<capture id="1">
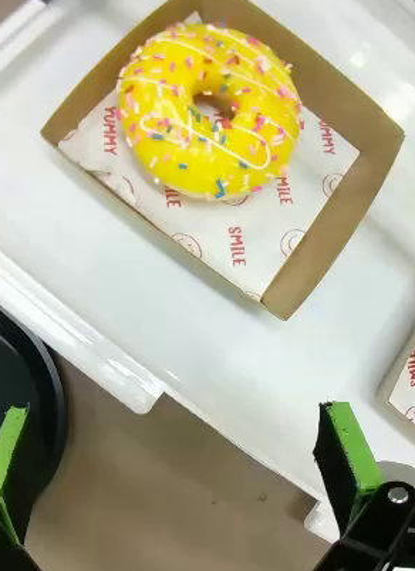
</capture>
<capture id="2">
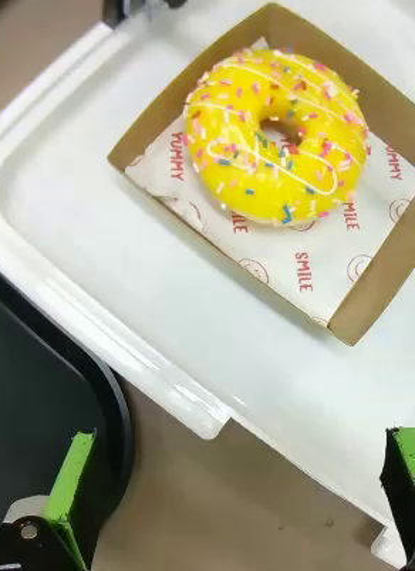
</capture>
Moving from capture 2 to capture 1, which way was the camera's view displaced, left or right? right
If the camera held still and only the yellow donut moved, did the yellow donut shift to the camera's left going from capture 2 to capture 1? yes
